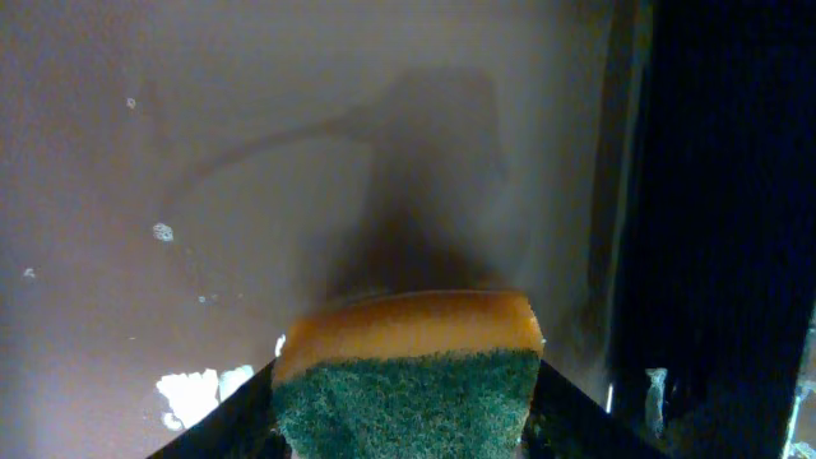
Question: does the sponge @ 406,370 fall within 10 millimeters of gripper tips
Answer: No.

